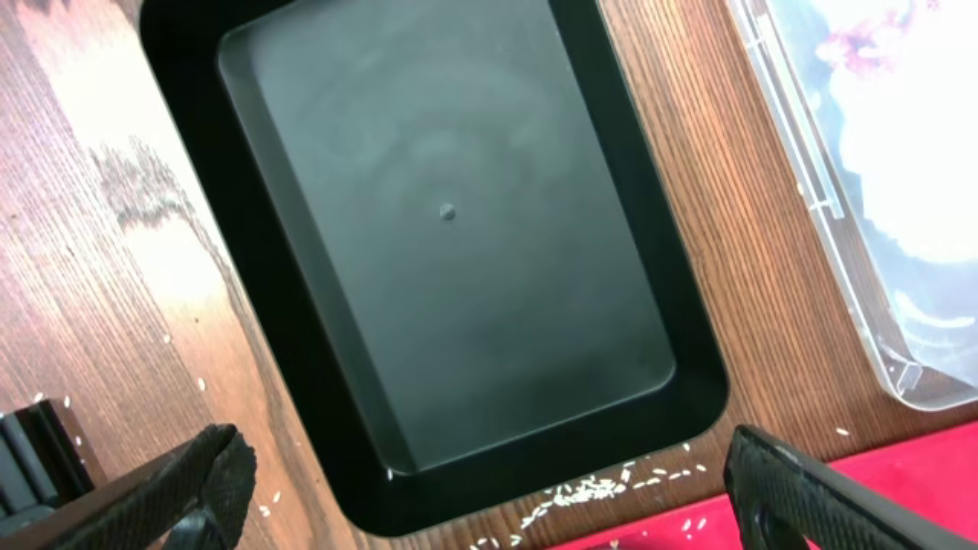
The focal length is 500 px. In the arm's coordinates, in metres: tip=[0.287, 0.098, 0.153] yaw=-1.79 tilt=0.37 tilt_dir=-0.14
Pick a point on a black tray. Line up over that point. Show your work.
Black tray: pixel (443, 213)
Going straight down, the gripper lands at: (498, 313)
Offset right in the picture ≈ -0.029 m
Offset up in the picture ≈ 0.052 m
Picture right, in the arm's axes = (cos(yaw), sin(yaw)) = (cos(-1.79), sin(-1.79)) = (-0.217, -0.976)
Picture up, in the arm's axes = (-sin(yaw), cos(yaw)) = (0.976, -0.217)
Move = offset right × picture right + offset up × picture up = -0.029 × (-0.217, -0.976) + 0.052 × (0.976, -0.217) = (0.057, 0.017) m
Goal = tip + move = (0.287, 0.098) + (0.057, 0.017) = (0.344, 0.115) m
Distance to move = √(0.057² + 0.017²) = 0.059 m
Lined up to begin with (within 0.02 m)? 0.059 ≥ 0.02, so no
